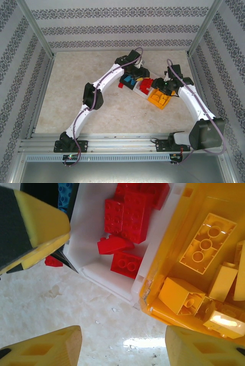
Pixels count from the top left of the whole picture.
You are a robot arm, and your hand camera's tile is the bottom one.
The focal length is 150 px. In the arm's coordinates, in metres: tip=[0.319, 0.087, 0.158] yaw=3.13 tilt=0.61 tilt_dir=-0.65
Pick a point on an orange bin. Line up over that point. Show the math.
Orange bin: at (166, 247)
Where the gripper would land: (165, 295)
Gap right in the image ~ 0.009 m
Gap up in the image ~ 0.057 m
Image right, in the arm's axes = (cos(yaw), sin(yaw)) = (cos(3.13), sin(3.13)) = (-1.000, 0.012)
Image up, in the arm's axes = (-sin(yaw), cos(yaw)) = (-0.012, -1.000)
Move = gap right * image right + gap up * image up = 0.009 * (-1.000, 0.012) + 0.057 * (-0.012, -1.000) = (-0.010, -0.057) m
Goal = tip + move = (0.319, 0.087) + (-0.010, -0.057) = (0.309, 0.030) m
Length of the move = sqrt((-0.010)**2 + (-0.057)**2) = 0.058 m
Already lined up (within 0.02 m)? 0.058 >= 0.02, so no
